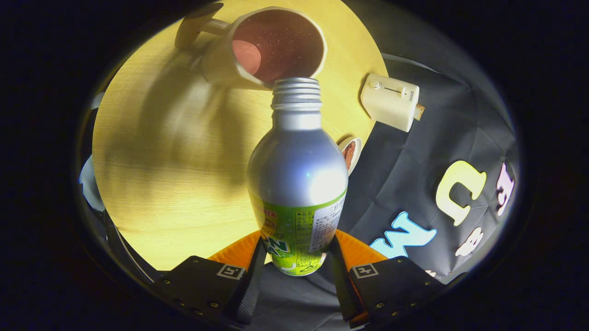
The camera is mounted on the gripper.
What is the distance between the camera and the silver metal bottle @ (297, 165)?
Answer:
0.070 meters or so.
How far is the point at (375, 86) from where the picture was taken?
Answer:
Close to 0.306 meters.
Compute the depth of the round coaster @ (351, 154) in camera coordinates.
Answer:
Looks like 0.520 meters.
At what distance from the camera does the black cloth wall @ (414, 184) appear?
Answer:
Its depth is about 0.549 meters.
